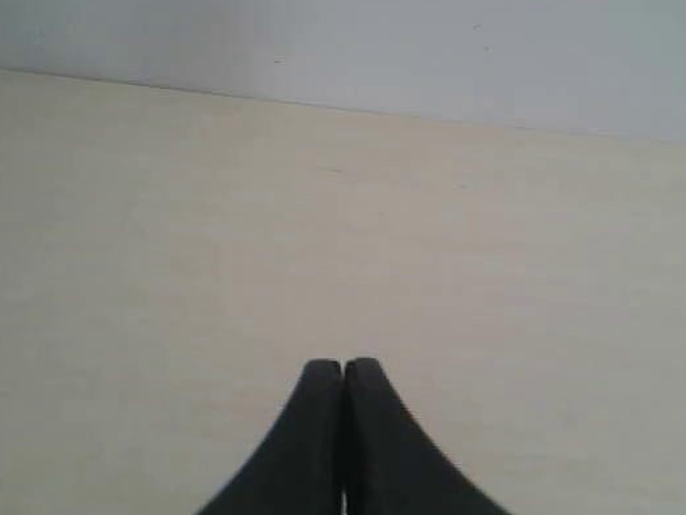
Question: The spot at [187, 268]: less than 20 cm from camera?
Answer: No.

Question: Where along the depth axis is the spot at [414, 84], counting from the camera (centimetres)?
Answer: About 61.4 cm.

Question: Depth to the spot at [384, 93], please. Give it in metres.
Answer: Looks like 0.622 m.

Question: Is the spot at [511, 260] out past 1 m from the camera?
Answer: No.

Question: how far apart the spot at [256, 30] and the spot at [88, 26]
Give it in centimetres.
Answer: It comes to 16.5 cm.

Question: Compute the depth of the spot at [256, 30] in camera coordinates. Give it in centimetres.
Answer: It's roughly 60.3 cm from the lens.

